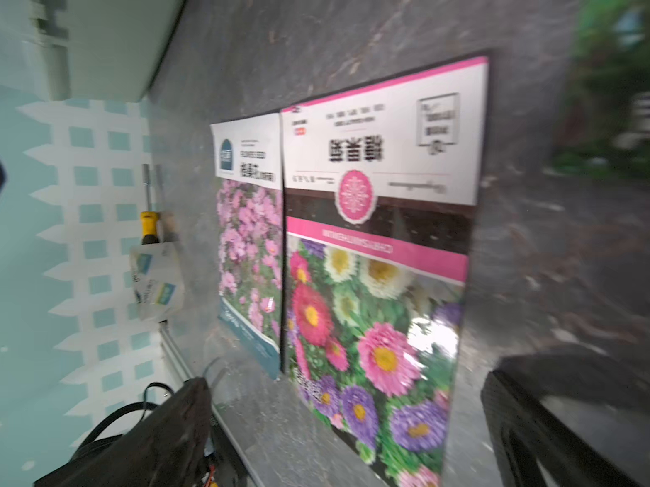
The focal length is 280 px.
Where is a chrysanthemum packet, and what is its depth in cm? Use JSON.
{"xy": [384, 144], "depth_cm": 11.8}
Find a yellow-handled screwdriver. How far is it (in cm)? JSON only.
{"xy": [149, 216], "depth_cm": 46.6}
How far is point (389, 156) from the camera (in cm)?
11.7
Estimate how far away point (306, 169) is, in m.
0.159
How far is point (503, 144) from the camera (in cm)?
8.7
